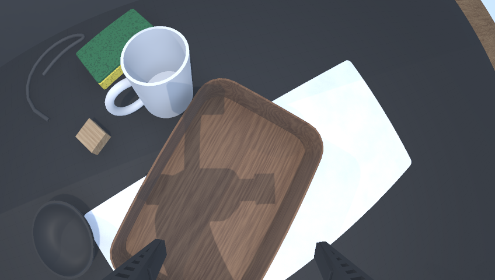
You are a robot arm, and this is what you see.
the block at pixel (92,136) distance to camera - 25.3 centimeters.
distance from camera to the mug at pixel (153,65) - 27.6 centimeters.
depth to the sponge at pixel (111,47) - 27.3 centimeters.
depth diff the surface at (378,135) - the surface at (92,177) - 8.0 centimeters.
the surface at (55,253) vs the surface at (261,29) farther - The surface at (261,29).
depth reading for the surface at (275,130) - 31.0 centimeters.
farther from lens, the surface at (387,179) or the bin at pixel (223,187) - The surface at (387,179).
